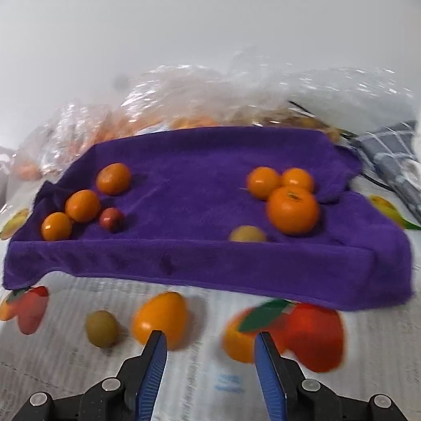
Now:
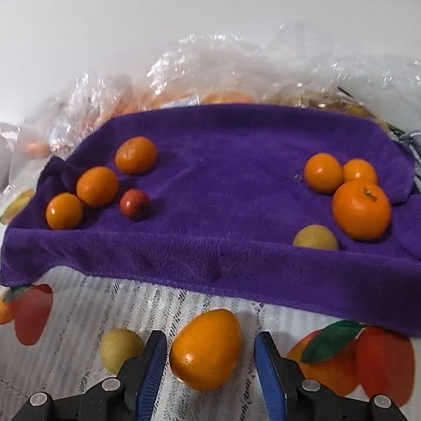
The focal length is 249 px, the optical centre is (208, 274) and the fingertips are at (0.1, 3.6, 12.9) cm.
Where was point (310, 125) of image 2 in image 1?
[260, 142]
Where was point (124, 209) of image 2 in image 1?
[103, 223]
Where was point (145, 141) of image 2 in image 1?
[121, 167]
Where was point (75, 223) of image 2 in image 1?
[66, 235]
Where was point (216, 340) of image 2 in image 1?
[166, 312]
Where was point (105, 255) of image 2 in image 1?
[88, 259]
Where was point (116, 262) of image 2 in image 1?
[98, 264]
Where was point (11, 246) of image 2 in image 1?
[14, 255]
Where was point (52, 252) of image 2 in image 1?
[48, 258]
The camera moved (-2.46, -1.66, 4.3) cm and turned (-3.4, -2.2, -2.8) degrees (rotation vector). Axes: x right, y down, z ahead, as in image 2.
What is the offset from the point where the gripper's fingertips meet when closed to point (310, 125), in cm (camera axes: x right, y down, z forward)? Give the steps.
In image 1: (260, 142)
Lens distortion: too large to triangulate
Estimated depth ≈ 21.6 cm
Right of the camera ≈ 10.9 cm
Down from the camera ≈ -16.0 cm
From the fingertips = (right, down, depth) - fingertips = (10.9, -16.0, 21.6) - (0.1, 3.6, 12.9) = (10.8, -19.6, 8.7) cm
Between the fingers? no
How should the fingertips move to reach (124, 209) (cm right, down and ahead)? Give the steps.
In image 1: (103, 223)
Lens distortion: too large to triangulate
Estimated depth ≈ 17.6 cm
Right of the camera ≈ -6.4 cm
Down from the camera ≈ -4.9 cm
From the fingertips = (right, down, depth) - fingertips = (-6.4, -4.9, 17.6) - (0.1, 3.6, 12.9) = (-6.5, -8.5, 4.7) cm
Between the fingers? no
